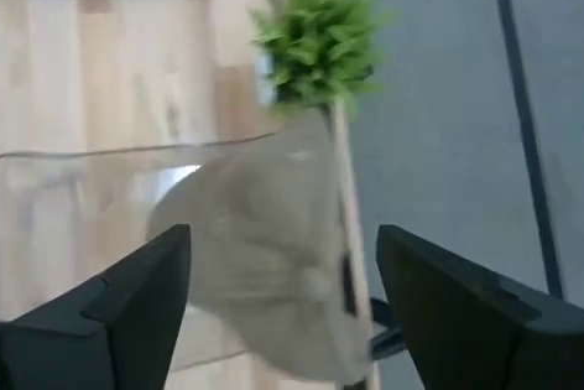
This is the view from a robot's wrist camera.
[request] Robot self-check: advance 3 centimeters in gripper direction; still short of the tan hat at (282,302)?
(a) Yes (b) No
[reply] (a)
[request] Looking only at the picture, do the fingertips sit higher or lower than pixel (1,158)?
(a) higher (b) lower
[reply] (b)
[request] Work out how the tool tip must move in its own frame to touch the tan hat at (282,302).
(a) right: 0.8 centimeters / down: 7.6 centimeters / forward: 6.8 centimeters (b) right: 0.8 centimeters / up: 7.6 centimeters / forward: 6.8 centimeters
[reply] (a)
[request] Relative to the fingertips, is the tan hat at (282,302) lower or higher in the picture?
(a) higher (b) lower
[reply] (b)
